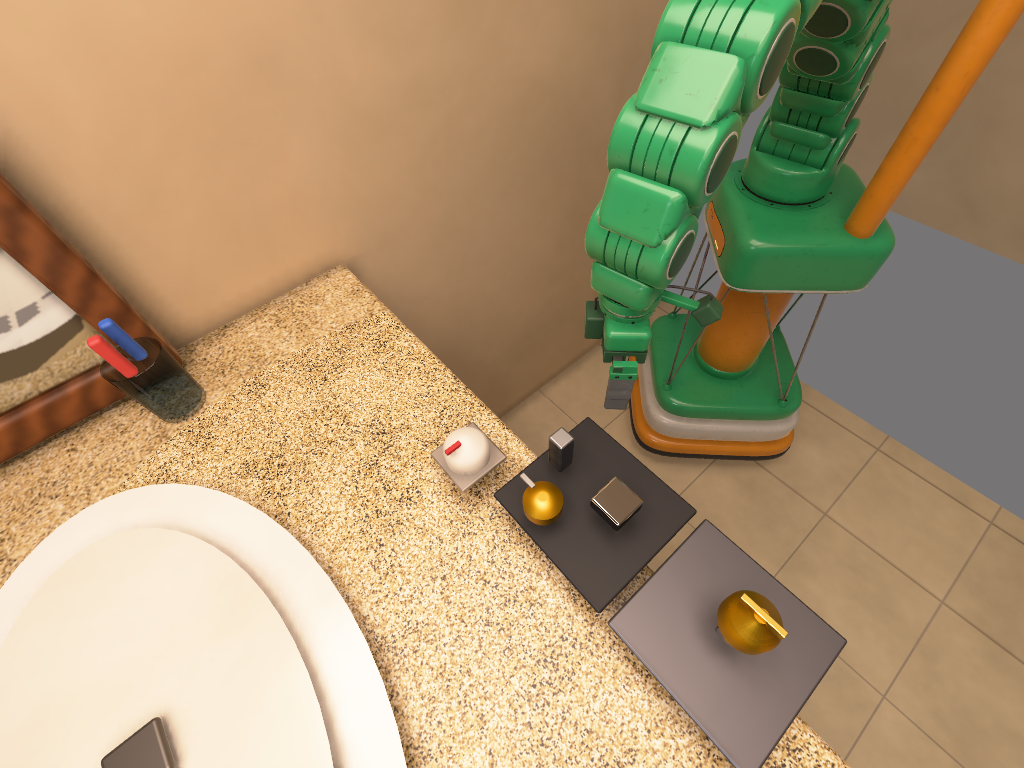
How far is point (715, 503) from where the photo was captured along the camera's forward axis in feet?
4.810

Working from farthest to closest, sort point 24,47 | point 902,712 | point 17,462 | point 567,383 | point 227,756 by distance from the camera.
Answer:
point 567,383 > point 902,712 > point 17,462 > point 24,47 > point 227,756

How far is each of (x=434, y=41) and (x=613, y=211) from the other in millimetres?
544

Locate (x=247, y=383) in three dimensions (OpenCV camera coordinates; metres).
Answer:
(-0.409, -0.001, 0.720)

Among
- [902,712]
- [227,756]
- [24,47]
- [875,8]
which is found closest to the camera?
[227,756]

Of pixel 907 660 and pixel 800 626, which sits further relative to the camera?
pixel 907 660

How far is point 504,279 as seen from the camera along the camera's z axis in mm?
1225

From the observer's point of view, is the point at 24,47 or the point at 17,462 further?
the point at 17,462

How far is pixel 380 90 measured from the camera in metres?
0.734

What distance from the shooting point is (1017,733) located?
1102 mm

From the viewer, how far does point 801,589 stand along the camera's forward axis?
1.309m

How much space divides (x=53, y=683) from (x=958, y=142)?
9.936ft

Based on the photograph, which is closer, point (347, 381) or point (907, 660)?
point (347, 381)

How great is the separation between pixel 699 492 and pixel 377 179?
4.212 ft

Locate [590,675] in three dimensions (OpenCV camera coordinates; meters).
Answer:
(0.080, 0.295, 0.472)

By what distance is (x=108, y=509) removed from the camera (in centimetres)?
57.7

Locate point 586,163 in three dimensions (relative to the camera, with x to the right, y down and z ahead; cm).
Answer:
(18.6, -55.0, 116.1)

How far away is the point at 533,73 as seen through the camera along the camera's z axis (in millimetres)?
901

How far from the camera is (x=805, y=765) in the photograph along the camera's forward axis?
422 millimetres

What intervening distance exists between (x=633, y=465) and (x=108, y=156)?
2.435 feet

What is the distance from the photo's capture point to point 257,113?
25.40 inches

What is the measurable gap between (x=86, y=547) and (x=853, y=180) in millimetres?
1408

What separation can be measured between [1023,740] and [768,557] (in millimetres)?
620
